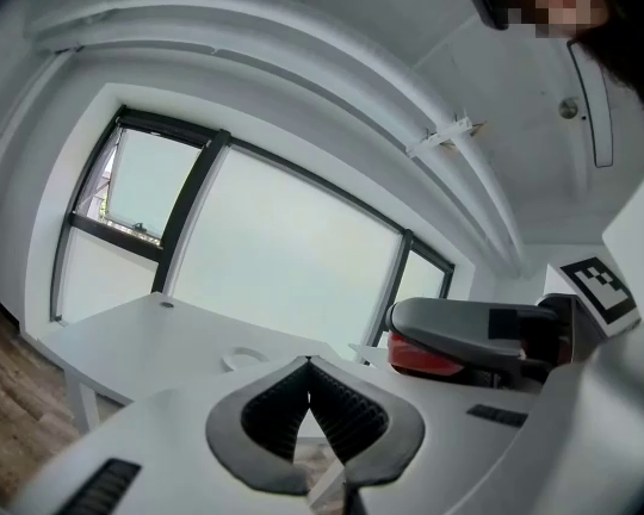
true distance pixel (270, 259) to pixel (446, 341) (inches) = 45.3
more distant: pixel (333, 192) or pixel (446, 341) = pixel (333, 192)
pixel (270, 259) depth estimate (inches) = 45.5
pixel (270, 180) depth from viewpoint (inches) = 45.5
